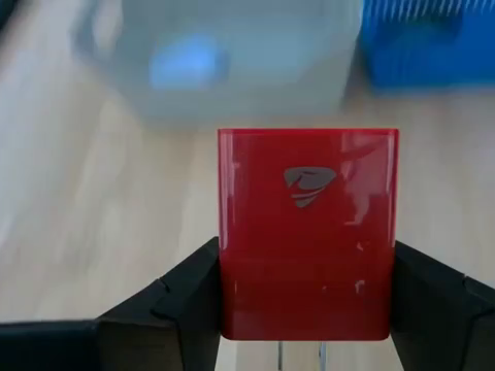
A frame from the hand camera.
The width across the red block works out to 1.7 inches.
